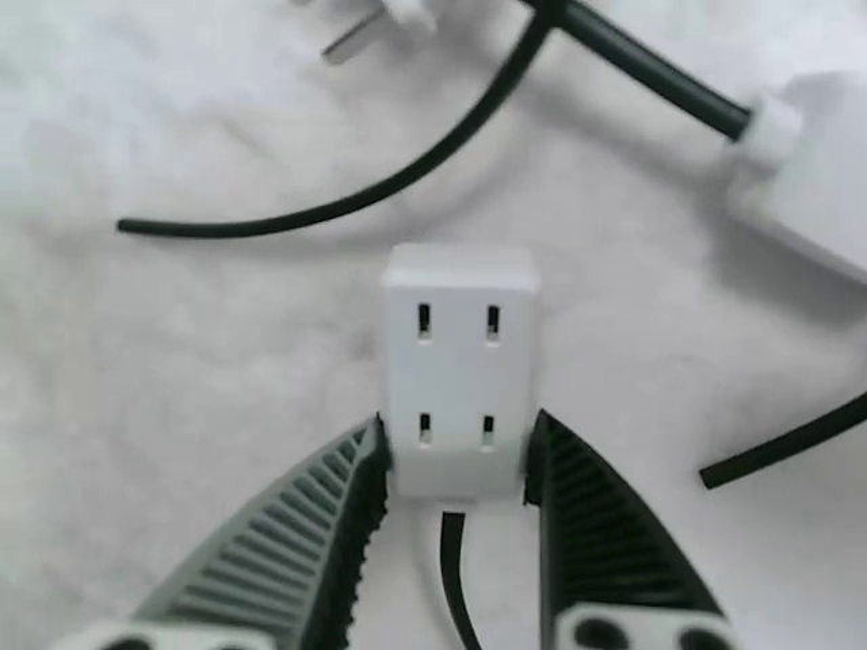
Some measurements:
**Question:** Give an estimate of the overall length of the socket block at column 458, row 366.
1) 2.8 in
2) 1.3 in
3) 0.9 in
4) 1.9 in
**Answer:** 4) 1.9 in

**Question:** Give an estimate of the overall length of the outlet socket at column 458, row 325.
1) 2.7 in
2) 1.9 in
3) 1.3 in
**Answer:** 2) 1.9 in

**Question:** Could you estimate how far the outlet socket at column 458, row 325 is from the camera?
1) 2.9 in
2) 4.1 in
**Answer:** 2) 4.1 in

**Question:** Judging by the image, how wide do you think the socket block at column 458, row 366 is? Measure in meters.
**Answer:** 0.026 m

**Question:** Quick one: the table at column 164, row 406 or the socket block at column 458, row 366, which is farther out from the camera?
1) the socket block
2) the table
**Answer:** 2) the table

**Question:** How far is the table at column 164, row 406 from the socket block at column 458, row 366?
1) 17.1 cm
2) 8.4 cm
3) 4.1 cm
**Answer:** 2) 8.4 cm

